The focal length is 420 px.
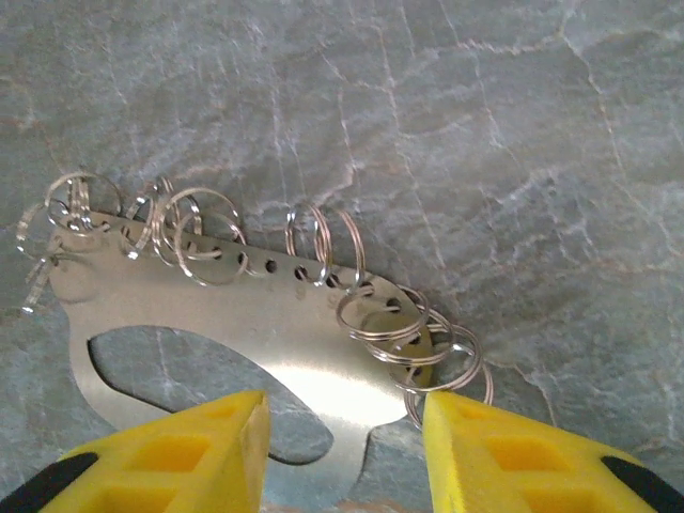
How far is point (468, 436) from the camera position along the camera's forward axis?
0.228ft

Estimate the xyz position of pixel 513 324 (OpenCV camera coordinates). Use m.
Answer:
(0.041, 0.017, 0.101)

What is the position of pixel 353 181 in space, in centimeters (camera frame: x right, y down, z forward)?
(0.2, -2.0, 11.5)

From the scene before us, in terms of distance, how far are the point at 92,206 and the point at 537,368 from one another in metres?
0.157

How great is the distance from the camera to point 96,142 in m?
0.151

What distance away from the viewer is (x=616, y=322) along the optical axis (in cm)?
9.3

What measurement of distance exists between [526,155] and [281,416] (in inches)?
3.98

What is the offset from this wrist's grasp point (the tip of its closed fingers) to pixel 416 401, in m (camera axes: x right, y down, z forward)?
(0.018, 0.004, 0.018)

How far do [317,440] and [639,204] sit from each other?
0.341 feet

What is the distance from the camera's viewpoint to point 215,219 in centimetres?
13.3

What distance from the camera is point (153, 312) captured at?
146mm

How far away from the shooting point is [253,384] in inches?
5.20

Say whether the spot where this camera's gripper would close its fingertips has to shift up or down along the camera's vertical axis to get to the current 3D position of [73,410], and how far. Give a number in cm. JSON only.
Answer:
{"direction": "down", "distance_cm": 2.8}

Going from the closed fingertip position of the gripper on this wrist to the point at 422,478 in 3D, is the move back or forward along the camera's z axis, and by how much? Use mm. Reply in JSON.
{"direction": "forward", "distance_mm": 19}

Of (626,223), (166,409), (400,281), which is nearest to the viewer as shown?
(626,223)

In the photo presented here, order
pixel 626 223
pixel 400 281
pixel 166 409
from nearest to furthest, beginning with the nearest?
pixel 626 223, pixel 400 281, pixel 166 409

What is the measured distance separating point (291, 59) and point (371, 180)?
43mm

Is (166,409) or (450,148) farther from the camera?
(166,409)

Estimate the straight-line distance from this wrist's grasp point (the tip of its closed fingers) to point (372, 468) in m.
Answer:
0.036

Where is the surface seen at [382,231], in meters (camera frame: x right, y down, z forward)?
(0.010, -0.006, 0.112)

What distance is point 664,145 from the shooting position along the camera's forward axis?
0.088 m

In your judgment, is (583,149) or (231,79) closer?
(583,149)

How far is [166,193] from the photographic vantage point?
140 millimetres

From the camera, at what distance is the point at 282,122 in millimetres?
122

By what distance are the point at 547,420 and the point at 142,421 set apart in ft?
0.444

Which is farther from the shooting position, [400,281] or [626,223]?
[400,281]

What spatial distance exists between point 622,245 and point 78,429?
198mm
